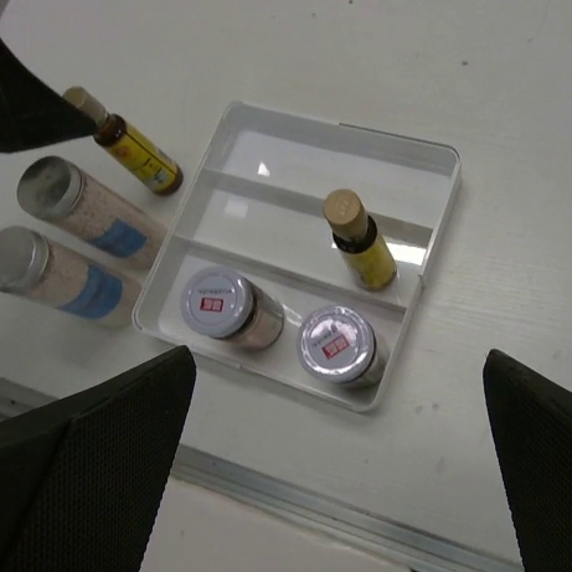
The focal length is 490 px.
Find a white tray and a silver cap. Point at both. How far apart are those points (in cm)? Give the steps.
White tray: pixel (251, 217), depth ≈ 53.4 cm
Silver cap: pixel (14, 259), depth ≈ 40.7 cm
Difference in the image plane ≈ 18.4 cm
Depth difference = 53.4 - 40.7 = 12.7 cm
Total distance = √(difference in the image plane² + depth difference²) = √(18.4² + 12.7²) = 22.4 cm
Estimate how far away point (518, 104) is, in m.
0.509
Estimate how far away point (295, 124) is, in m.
0.523
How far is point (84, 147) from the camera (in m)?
0.623
